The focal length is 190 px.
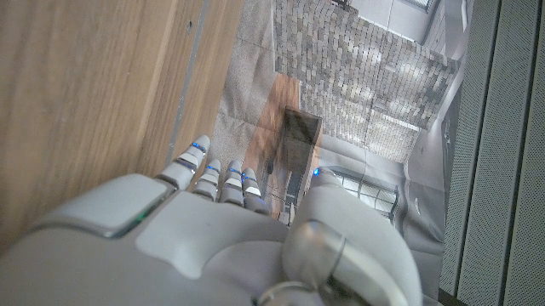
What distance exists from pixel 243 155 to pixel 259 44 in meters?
0.319

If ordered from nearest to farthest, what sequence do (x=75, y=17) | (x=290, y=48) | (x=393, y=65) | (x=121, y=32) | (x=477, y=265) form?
(x=75, y=17)
(x=121, y=32)
(x=290, y=48)
(x=393, y=65)
(x=477, y=265)

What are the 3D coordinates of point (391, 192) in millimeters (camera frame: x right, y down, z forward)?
(394, 104, 607)

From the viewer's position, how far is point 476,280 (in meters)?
1.081

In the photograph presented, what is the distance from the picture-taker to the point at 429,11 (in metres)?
0.693

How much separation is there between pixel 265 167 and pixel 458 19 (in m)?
0.892

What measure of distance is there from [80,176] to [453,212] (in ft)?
5.804

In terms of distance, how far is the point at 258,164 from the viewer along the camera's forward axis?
22.08 inches

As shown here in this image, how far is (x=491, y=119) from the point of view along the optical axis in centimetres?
117.5

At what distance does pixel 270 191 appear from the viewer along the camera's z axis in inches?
21.85

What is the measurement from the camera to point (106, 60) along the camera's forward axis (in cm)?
12.8

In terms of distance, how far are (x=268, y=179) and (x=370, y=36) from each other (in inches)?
22.47

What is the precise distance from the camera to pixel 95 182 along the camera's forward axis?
0.142 meters

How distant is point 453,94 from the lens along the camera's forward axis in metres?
0.683

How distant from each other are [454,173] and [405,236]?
40.12 inches

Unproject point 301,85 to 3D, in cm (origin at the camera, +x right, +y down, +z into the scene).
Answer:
(10.3, -20.9, 58.9)

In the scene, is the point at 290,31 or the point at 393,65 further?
the point at 393,65

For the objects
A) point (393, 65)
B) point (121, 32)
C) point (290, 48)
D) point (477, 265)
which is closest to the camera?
point (121, 32)

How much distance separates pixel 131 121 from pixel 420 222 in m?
0.806

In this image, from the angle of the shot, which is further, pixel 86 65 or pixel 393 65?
pixel 393 65

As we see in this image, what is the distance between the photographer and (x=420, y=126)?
65.5 centimetres

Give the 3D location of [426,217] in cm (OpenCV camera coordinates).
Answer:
(52.7, 18.5, 63.2)

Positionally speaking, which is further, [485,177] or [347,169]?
[485,177]
